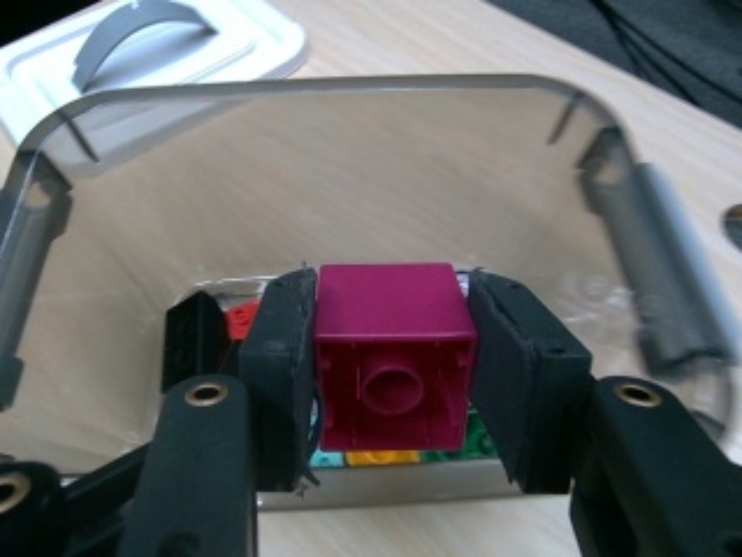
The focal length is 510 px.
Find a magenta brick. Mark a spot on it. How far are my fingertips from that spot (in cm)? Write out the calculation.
Where the fingertips would meet: at (389, 307), depth ≈ 11.2 cm
Magenta brick: at (395, 330), depth ≈ 9.2 cm
Ahead = object depth − fingertip depth = 9.2 − 11.2 = -2.0 cm
Right of the fingertips ≈ 0.0 cm
Down from the fingertips ≈ 0.3 cm
Total distance = √(ahead² + right² + down²) = √((-2.0)² + 0.0² + 0.3²) = 2.0 cm
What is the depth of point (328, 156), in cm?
24.8
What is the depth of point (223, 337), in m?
0.264
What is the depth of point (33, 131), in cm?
20.0
